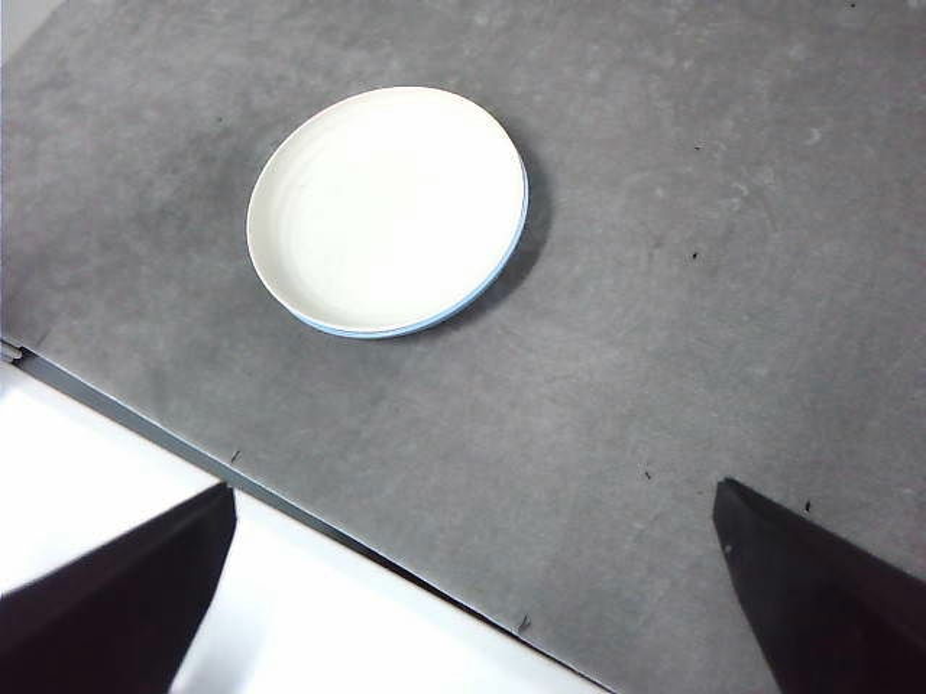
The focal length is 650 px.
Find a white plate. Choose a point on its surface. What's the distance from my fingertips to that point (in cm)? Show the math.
Where the fingertips would meet: at (479, 501), depth: about 12.3 cm
White plate: at (387, 210), depth: about 48.8 cm
Ahead = object depth - fingertip depth = 48.8 - 12.3 = 36.5 cm
Right of the fingertips: about -6.6 cm
Down from the fingertips: about -13.1 cm
Straight-line distance = sqrt(ahead^2 + right^2 + down^2) = sqrt(36.5^2 + (-6.6)^2 + (-13.1)^2) = 39.3 cm
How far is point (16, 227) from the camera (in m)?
0.59
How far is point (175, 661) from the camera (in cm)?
10.4
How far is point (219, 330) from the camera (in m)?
0.49
